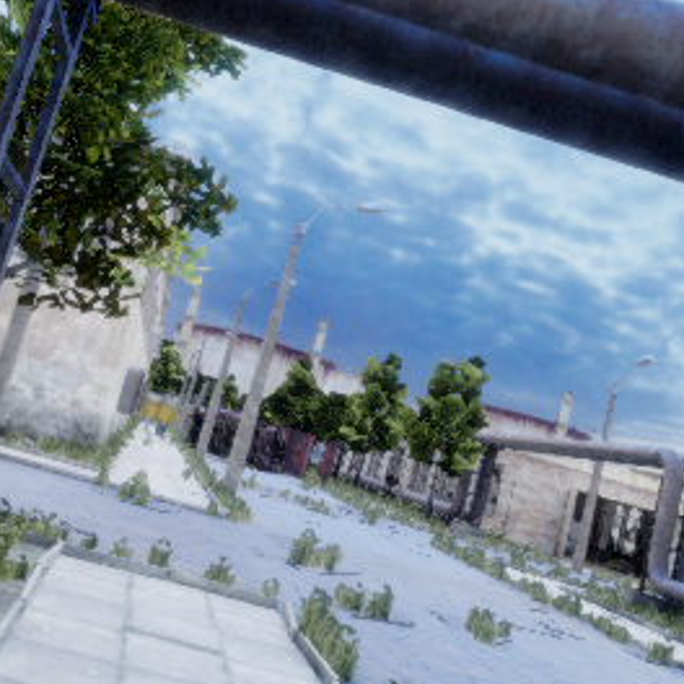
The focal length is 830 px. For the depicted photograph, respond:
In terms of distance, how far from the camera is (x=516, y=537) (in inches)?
1859

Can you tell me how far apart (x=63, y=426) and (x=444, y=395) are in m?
25.4

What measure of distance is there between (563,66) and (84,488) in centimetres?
1544

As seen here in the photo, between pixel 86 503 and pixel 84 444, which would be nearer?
pixel 86 503

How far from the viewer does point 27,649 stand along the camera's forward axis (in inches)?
261

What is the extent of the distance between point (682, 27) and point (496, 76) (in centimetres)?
122

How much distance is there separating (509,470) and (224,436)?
1845 cm

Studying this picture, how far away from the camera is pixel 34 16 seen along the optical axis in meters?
4.39

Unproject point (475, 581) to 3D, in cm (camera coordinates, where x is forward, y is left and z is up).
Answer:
(2277, -332, -626)

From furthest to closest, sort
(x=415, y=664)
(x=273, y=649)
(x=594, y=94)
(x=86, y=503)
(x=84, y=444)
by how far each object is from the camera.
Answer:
(x=84, y=444) → (x=86, y=503) → (x=415, y=664) → (x=273, y=649) → (x=594, y=94)

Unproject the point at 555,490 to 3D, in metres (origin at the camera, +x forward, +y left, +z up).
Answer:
(47.93, -11.35, -8.06)

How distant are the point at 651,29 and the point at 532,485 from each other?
4451 centimetres

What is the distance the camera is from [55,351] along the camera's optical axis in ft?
81.3

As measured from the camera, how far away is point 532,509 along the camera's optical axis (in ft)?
156

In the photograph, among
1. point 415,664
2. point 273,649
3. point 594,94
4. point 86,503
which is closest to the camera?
point 594,94

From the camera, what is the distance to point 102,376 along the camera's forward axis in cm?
2507

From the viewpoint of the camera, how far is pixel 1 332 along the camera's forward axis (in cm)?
2444

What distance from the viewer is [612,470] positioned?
4854 centimetres

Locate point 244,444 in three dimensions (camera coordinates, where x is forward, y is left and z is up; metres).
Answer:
(25.15, 3.12, -3.05)

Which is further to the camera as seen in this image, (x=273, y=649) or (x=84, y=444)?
(x=84, y=444)

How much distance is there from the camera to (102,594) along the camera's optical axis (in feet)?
30.1

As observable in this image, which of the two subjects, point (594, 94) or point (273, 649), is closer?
point (594, 94)

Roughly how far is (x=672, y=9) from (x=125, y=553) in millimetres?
9032
